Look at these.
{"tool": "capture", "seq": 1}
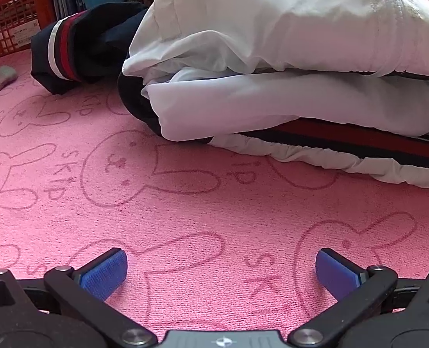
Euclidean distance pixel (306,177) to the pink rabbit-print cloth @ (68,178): 169 millimetres.
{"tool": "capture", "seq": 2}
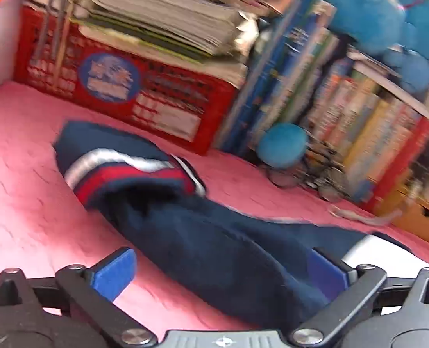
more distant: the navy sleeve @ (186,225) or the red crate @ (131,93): The red crate.
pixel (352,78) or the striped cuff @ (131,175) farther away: Pixel (352,78).
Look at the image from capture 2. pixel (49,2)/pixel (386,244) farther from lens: Pixel (386,244).
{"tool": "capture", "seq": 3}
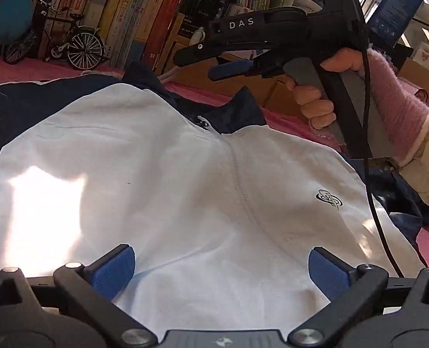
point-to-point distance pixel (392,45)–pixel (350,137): 599 millimetres.
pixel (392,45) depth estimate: 625 millimetres.
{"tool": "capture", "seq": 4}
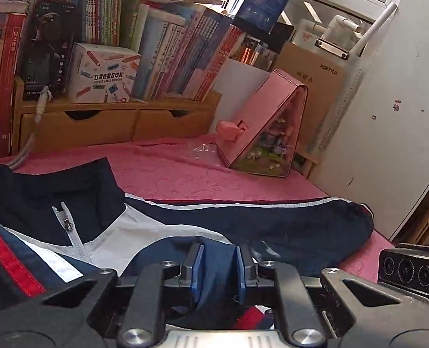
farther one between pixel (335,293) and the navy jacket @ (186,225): The navy jacket @ (186,225).
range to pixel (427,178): 570 millimetres.
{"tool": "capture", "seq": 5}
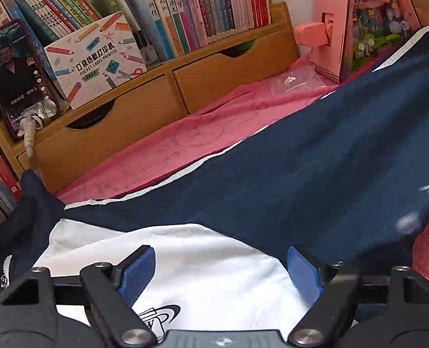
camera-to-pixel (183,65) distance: 415 millimetres.
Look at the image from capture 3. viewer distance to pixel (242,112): 398 millimetres.
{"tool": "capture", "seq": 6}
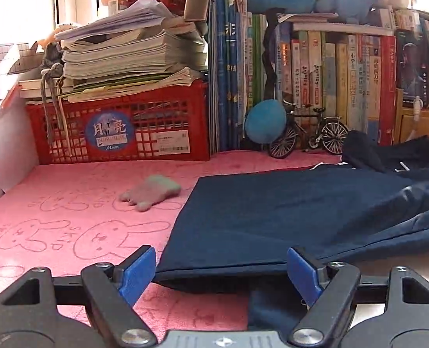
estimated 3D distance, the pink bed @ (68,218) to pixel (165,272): 206 millimetres.
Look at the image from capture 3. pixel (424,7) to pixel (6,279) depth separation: 567 millimetres.
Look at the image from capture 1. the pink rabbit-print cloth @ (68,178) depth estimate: 195 millimetres.
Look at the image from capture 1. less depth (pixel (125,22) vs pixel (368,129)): Pixel (368,129).
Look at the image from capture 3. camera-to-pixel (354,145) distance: 254 millimetres.
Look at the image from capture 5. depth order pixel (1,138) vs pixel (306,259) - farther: Pixel (1,138).
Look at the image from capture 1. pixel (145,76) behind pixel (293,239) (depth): 24 millimetres.
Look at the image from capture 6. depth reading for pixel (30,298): 75 millimetres.
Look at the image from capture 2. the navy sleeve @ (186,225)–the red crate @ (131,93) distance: 248 millimetres.
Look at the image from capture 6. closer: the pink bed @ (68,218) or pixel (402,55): The pink bed @ (68,218).
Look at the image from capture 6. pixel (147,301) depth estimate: 210 millimetres.
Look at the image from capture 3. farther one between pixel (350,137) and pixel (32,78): Pixel (32,78).
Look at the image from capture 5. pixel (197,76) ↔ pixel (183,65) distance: 28 millimetres.
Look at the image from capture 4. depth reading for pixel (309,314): 66 millimetres.
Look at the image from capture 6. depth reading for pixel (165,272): 201 millimetres.
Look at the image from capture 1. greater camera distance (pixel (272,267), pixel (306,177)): Pixel (306,177).
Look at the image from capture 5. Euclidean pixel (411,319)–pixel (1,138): 446 millimetres.
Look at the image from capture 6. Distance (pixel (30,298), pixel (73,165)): 491 millimetres.
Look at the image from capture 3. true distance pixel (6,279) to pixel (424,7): 1100 millimetres.
